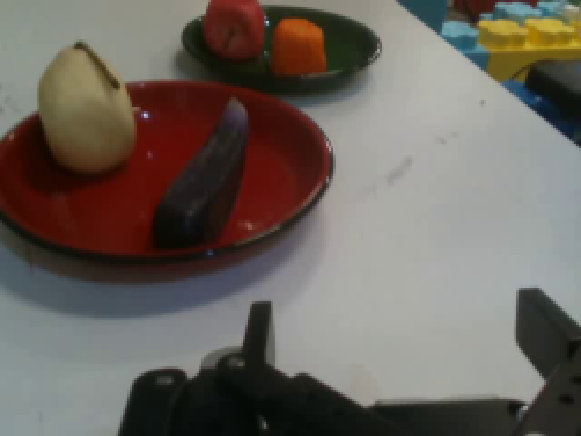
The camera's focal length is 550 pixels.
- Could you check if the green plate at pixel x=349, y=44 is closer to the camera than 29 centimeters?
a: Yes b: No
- b
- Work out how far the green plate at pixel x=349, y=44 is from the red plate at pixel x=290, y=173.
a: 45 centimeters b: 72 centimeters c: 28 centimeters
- c
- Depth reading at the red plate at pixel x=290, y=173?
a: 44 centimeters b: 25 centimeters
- a
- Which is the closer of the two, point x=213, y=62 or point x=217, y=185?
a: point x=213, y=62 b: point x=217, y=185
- b
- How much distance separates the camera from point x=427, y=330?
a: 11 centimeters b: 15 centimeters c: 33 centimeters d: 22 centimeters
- c
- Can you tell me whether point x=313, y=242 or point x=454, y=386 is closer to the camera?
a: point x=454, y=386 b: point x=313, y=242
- a
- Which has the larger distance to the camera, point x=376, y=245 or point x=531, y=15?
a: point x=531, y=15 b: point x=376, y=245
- a
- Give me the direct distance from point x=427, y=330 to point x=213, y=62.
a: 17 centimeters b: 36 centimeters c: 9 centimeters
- b
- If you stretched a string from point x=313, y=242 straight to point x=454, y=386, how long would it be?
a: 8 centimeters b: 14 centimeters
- b
